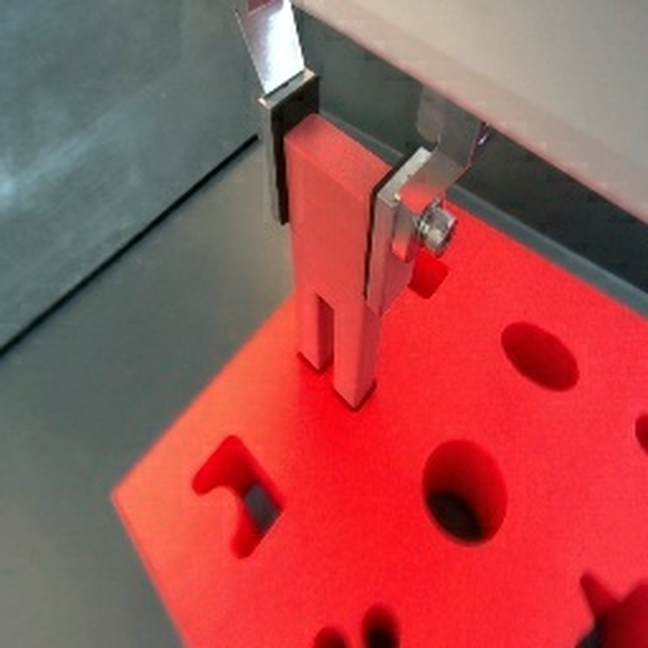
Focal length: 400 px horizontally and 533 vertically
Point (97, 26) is 9 cm above the table.
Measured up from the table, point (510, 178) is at 2 cm.
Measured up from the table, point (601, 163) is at 18 cm.
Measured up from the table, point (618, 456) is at 5 cm.
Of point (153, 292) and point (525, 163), point (153, 292) is lower.
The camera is 22 cm above the table.
